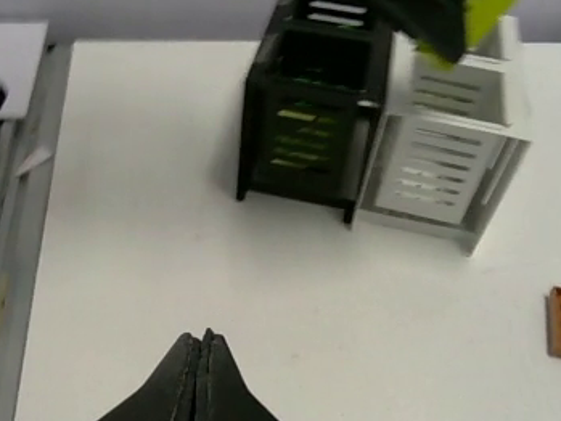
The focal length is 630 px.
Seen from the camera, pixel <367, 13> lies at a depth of 63.5 centimetres.
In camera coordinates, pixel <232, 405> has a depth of 9.7 centimetres.
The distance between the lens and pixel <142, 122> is 66.2 centimetres.
